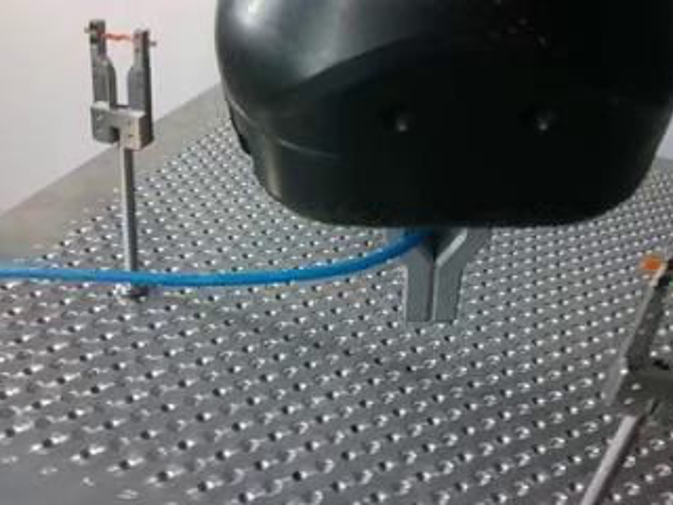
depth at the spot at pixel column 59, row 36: 148 cm
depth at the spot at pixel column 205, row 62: 139 cm
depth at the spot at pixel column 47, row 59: 152 cm
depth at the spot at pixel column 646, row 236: 60 cm
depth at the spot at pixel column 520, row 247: 55 cm
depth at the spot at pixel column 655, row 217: 64 cm
